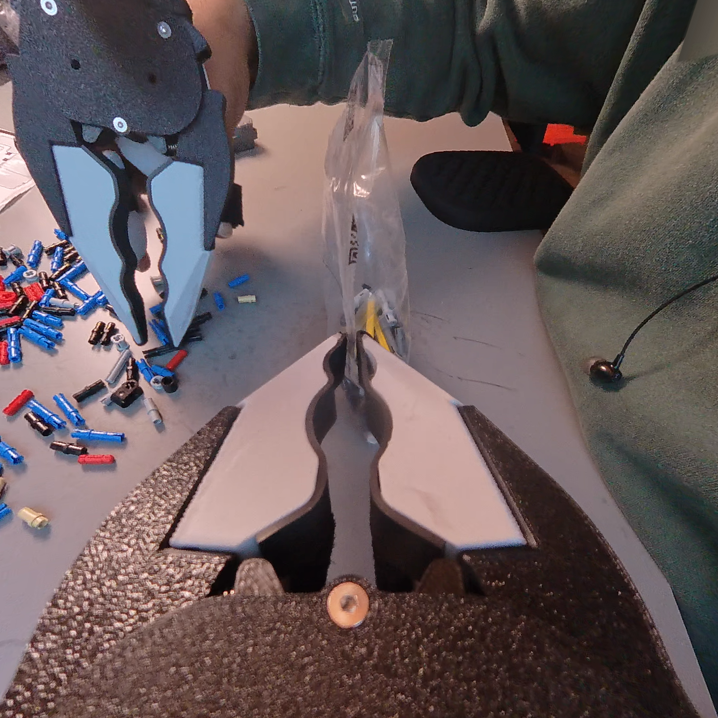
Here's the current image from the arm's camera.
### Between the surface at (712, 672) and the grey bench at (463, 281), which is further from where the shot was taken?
the grey bench at (463, 281)

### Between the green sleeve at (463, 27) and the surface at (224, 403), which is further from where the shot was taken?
the green sleeve at (463, 27)

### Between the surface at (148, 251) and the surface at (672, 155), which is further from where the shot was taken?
the surface at (148, 251)

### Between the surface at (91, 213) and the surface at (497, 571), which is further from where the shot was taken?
the surface at (91, 213)

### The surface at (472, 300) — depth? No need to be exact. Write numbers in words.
thirty centimetres

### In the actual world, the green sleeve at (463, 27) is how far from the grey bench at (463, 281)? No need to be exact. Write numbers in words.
nineteen centimetres

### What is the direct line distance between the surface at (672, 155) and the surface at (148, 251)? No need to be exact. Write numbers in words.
thirty-five centimetres

